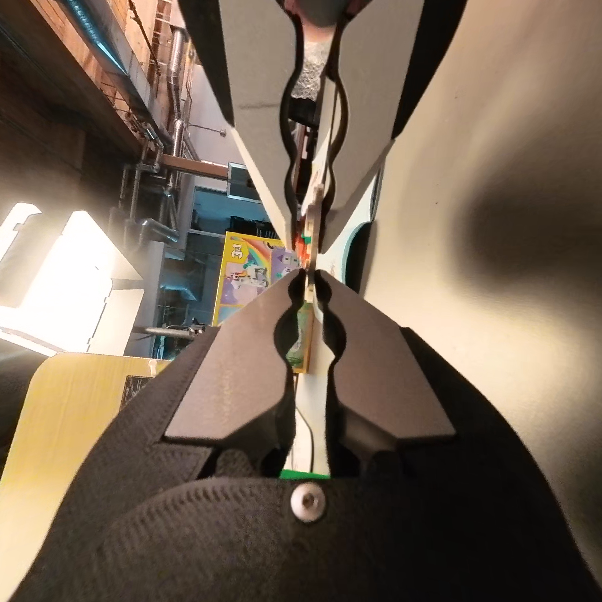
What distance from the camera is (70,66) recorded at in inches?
116.37

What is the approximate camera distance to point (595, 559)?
7.0cm

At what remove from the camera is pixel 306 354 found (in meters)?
0.43

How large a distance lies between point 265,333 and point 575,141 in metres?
0.11

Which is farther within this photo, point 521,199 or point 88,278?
point 88,278

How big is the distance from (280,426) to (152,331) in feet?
2.47

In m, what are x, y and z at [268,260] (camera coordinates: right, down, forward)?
(-0.047, -0.059, 0.436)

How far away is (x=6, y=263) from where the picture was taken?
1.466 feet

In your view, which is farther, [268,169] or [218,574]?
[268,169]

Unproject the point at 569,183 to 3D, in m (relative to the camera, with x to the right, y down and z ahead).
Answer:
(0.084, -0.037, 0.089)

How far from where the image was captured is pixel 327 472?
0.28 meters

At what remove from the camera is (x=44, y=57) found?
108.16 inches

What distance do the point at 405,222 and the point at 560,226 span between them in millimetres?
109

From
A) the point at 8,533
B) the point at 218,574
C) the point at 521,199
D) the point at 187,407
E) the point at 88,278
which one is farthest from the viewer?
the point at 88,278

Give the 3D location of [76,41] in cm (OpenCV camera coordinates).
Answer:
(-248.8, -287.3, 338.1)

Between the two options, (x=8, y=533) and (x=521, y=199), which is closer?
(x=521, y=199)

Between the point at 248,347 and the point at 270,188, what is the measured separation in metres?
0.08

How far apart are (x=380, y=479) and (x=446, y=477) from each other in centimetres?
1.3

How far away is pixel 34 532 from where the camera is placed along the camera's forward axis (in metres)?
0.38

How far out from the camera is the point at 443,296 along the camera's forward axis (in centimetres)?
14.4

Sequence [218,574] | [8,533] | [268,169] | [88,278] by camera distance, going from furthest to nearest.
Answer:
[88,278] > [8,533] > [268,169] > [218,574]

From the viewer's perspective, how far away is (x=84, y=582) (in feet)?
0.14
